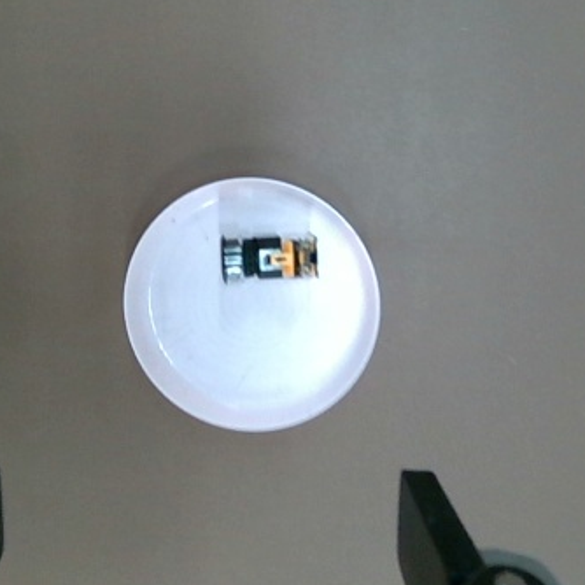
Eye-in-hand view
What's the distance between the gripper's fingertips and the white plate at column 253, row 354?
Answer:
Roughly 34.5cm
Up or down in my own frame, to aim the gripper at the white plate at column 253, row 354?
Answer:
Down
